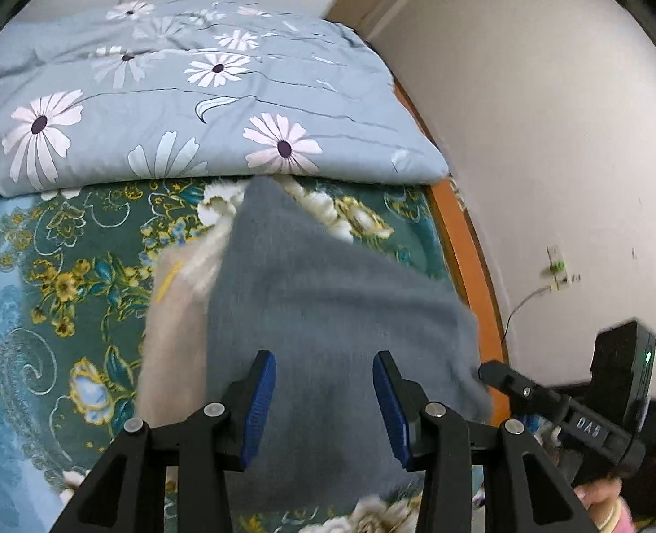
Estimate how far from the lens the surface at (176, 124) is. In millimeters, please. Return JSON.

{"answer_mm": 338}

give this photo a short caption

robot grippers over cloth on a bed

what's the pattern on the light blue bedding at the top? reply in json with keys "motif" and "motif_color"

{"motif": "daisy-like flowers", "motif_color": "white with dark centers"}

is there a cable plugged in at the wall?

yes, a cable runs from the outlet on the wall.

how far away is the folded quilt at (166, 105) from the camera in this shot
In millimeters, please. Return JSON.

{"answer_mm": 332}

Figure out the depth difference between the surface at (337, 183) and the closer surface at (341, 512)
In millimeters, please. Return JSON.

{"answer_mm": 181}

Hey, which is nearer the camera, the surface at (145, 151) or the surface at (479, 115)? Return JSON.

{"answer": "surface at (145, 151)"}

